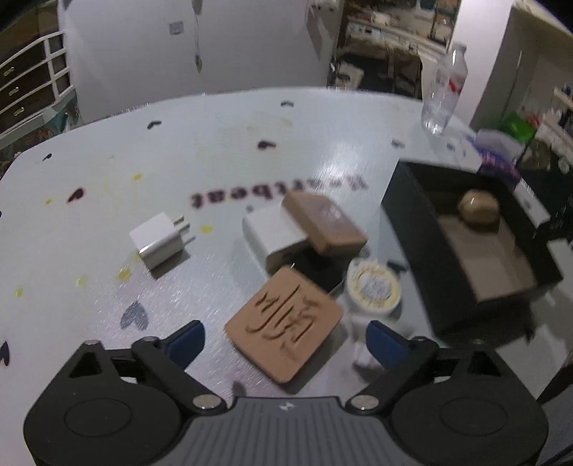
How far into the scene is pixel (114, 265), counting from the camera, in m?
About 0.224 meters
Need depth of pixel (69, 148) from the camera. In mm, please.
About 347 millimeters
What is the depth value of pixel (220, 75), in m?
About 0.862 meters
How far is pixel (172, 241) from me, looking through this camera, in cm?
About 22.1 centimeters
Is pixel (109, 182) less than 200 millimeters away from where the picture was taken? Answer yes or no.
No
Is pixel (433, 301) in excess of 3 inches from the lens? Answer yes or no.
Yes
